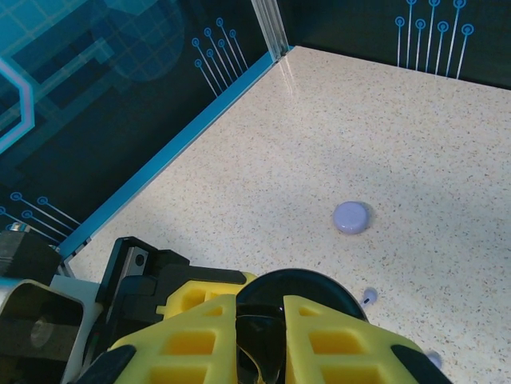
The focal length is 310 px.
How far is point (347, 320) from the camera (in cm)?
7.3
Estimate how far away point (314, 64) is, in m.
0.70
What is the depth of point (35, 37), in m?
0.49
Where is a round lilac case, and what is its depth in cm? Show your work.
Location: (351, 217)
Edge pixels: (333, 218), (370, 218)
Size in pixels = 370 − 333 = 37 px
Physical size ≈ 5.0 cm
Depth = focal length × physical size ÷ size in pixels = 310 × 5.0 ÷ 37 = 41.9 cm
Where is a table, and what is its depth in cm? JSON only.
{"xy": [399, 120], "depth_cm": 52.9}
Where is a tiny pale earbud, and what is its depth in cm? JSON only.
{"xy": [367, 298], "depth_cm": 38.1}
